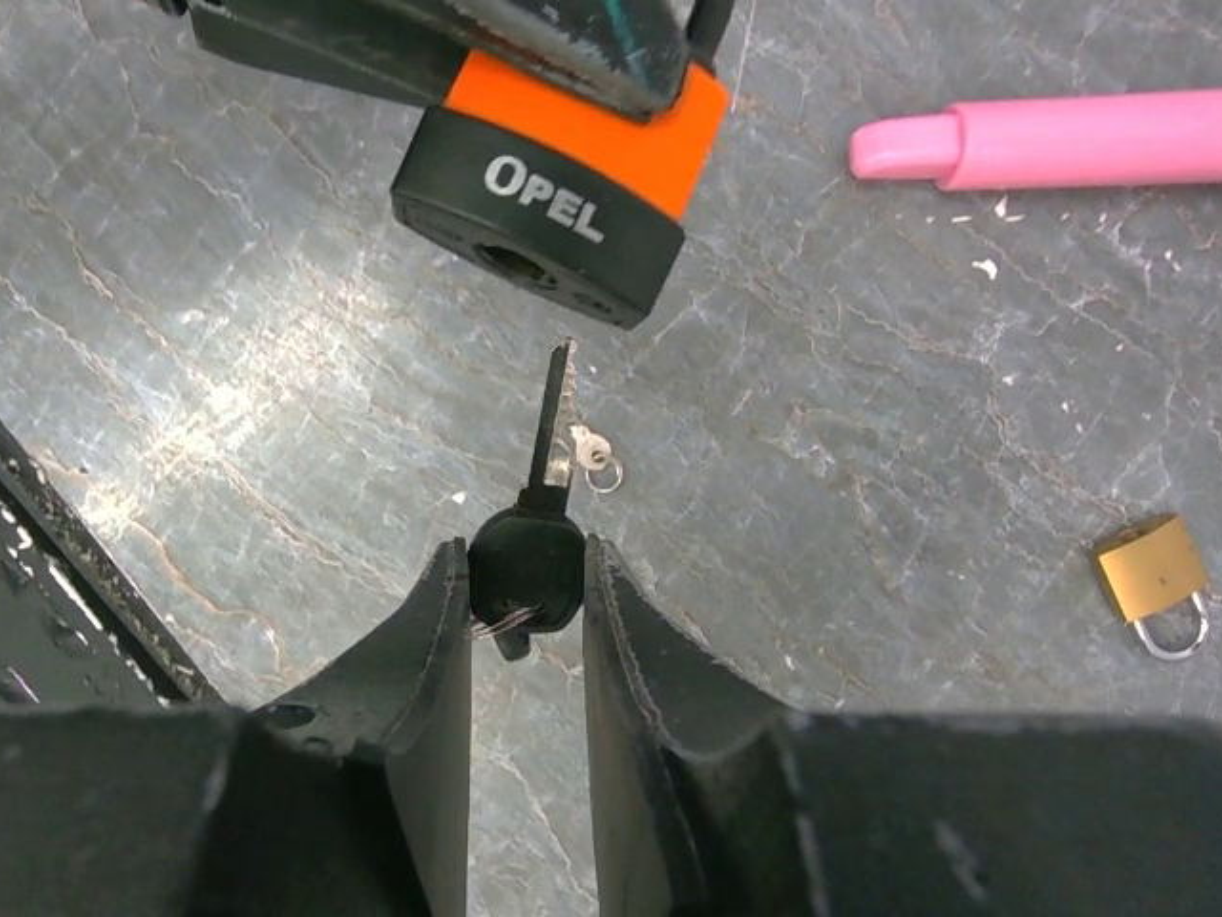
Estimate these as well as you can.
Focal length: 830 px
To bring the key at 524,554 into the middle of the view after focusing on the yellow lock, should I tell the operator to pan left or right?
1) left 2) right
1
If someone named the wrong side of the key at 524,554 for the yellow lock from the camera's view, which side would the error say: right or left?
1) right 2) left
2
Would an on-camera flash light the key at 524,554 less strongly than the yellow lock?
1) yes 2) no
2
Towing the key at 524,554 and the yellow lock away from the lens together, is the key at 524,554 the trailing one?
1) yes 2) no
1
